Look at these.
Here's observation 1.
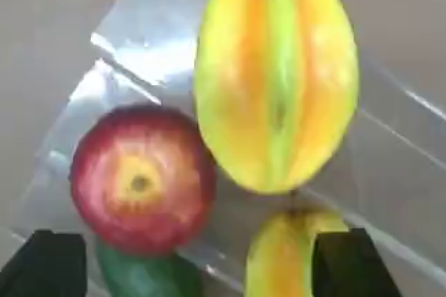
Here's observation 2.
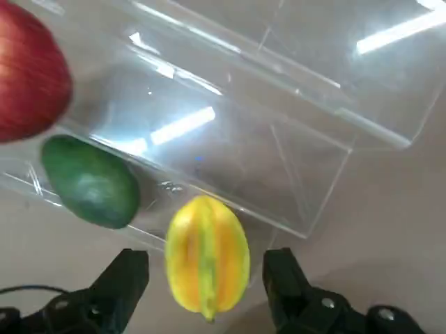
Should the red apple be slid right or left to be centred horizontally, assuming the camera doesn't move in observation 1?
right
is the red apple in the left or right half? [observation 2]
left
